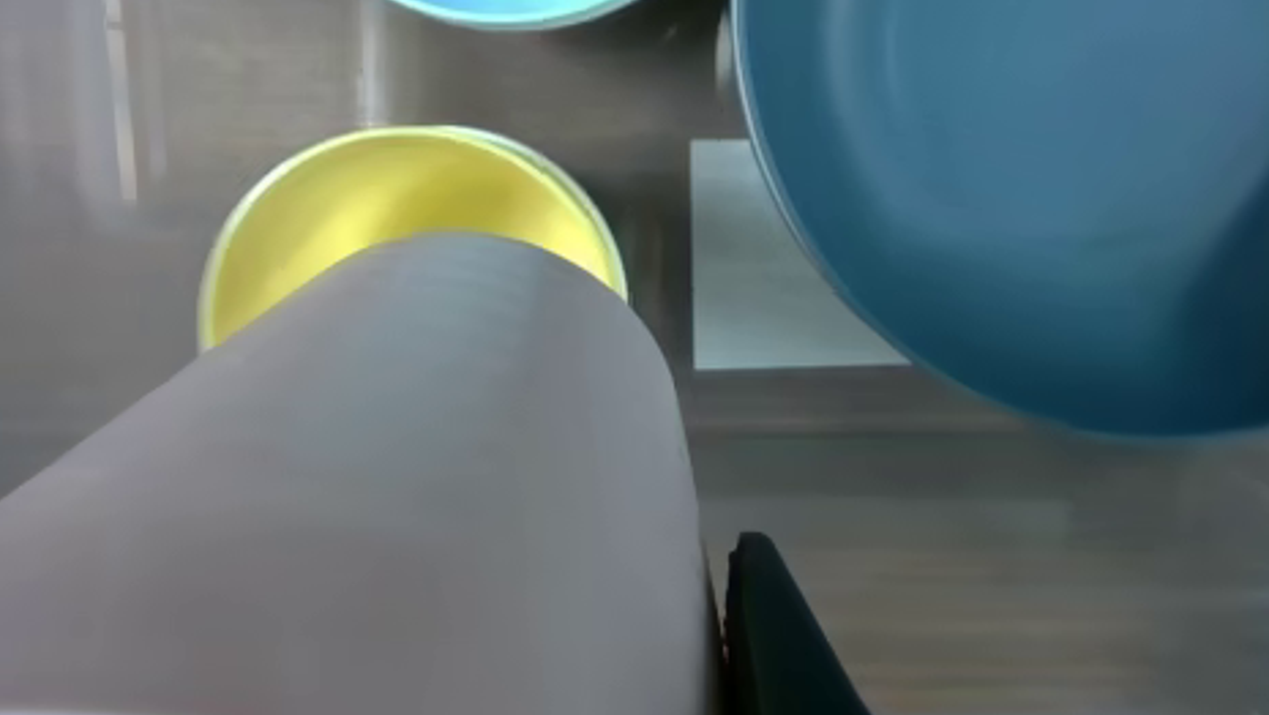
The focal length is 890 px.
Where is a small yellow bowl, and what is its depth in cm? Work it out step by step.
Location: (394, 181)
Endpoints: (214, 248), (588, 201)
Span in pixels = sqrt((588 - 214)^2 + (248 - 201)^2) = 377 px
Physical span ≈ 7.3 cm
Distance = focal length * physical span / span in pixels = 890 * 7.3 / 377 = 17.2 cm
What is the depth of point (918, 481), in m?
0.29
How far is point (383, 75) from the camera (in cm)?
27.2
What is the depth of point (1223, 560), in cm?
29.4
